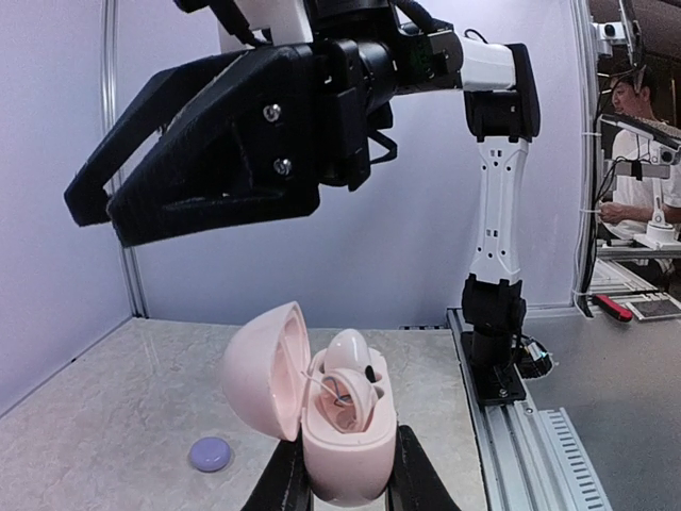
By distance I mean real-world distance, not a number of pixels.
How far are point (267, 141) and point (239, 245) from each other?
0.679 meters

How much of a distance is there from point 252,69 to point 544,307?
766 mm

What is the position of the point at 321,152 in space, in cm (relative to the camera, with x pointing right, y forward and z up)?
(-0.8, 14.7, 4.1)

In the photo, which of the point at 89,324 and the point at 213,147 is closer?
the point at 213,147

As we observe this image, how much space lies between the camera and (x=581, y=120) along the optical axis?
1.985ft

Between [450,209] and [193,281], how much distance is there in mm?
586

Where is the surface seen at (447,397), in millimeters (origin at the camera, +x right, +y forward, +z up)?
(146, 480, -194)

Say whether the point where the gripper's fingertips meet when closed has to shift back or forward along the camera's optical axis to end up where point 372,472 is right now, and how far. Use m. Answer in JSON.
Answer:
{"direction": "back", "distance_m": 0.026}

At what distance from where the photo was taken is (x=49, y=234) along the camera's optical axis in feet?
1.902

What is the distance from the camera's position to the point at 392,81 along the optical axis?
8.55 inches

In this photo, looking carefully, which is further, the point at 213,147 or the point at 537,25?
the point at 537,25

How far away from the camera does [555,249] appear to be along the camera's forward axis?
2.249 feet

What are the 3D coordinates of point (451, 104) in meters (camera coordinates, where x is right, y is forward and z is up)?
(0.205, 0.643, 0.282)

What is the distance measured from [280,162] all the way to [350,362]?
3.13 inches

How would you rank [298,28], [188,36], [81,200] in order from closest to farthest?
[81,200]
[298,28]
[188,36]

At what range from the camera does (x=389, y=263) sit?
2.453 feet

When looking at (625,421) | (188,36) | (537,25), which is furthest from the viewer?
(188,36)

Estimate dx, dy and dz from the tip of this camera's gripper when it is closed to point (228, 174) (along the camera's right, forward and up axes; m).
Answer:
(-0.045, 0.043, 0.082)

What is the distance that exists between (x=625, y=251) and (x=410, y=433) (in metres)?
1.257

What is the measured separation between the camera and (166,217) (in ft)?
0.367

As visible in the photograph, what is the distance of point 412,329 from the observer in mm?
743

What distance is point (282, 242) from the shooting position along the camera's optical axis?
76.7 centimetres

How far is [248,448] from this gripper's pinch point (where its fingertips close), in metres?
0.378

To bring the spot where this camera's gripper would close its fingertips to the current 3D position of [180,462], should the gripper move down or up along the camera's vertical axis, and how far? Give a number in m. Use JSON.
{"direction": "down", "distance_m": 0.195}

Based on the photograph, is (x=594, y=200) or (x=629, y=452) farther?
(x=594, y=200)

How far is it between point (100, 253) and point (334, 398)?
854mm

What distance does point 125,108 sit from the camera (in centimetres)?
73.0
